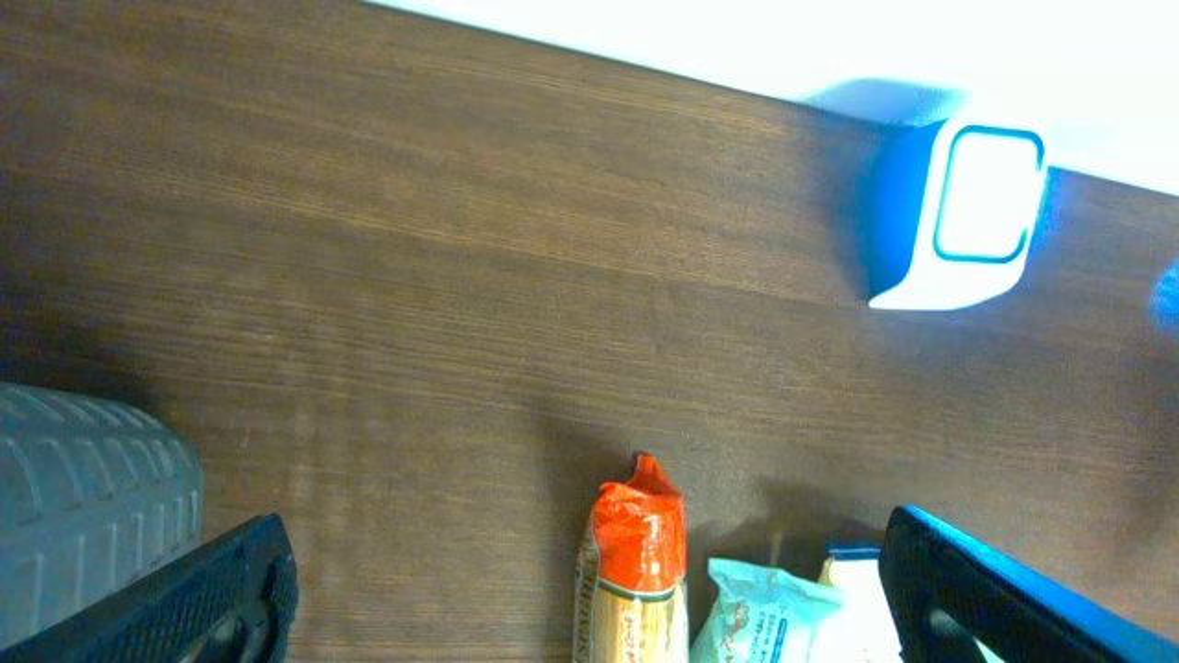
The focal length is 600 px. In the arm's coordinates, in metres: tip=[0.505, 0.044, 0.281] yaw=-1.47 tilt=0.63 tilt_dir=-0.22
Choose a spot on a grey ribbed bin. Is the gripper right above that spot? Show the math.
Grey ribbed bin: pixel (100, 470)
Going straight down, the gripper lands at: (486, 447)
Gap right in the image: about -0.156 m
Gap up in the image: about -0.003 m
Image right, in the arm's axes = (cos(yaw), sin(yaw)) = (cos(-1.47), sin(-1.47)) = (0.101, -0.995)
Image up, in the arm's axes = (-sin(yaw), cos(yaw)) = (0.995, 0.101)
Move = gap right * image right + gap up * image up = -0.156 * (0.101, -0.995) + (-0.003) * (0.995, 0.101) = (-0.019, 0.155) m
Target = tip + move = (0.505, 0.044) + (-0.019, 0.155) = (0.486, 0.199) m
Distance to move = sqrt((-0.019)^2 + 0.155^2) = 0.156 m
Lined up (within 0.02 m)? 0.156 >= 0.02, so no
